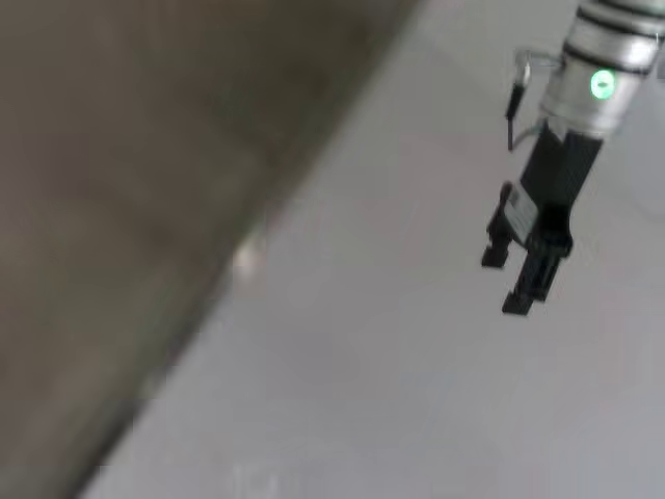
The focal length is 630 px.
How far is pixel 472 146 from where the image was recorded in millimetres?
747

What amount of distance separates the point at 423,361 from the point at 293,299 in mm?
144

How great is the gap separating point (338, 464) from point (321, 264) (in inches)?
7.55

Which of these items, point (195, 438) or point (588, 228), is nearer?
point (195, 438)

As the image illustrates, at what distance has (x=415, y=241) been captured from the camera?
0.68 meters

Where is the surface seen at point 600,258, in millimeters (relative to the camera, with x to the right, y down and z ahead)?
(307, 9, 746)

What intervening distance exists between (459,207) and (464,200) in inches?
0.48

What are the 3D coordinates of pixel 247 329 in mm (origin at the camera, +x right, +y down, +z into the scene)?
(-86, 73, 589)

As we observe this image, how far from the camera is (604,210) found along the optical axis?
2.529 ft

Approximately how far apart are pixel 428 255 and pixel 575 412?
218 millimetres

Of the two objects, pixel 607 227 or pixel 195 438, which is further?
pixel 607 227

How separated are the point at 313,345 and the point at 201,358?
0.346ft

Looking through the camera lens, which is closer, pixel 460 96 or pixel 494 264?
pixel 494 264

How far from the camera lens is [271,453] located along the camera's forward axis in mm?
556

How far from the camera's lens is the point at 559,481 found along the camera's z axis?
61.4 centimetres

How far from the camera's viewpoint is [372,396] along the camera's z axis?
1.978ft

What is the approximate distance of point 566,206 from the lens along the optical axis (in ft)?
1.37

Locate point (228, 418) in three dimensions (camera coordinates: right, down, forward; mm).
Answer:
(-98, 147, 556)

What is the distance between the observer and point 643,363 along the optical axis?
27.34 inches

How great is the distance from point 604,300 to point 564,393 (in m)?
0.13

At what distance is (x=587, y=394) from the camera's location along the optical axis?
0.67 m
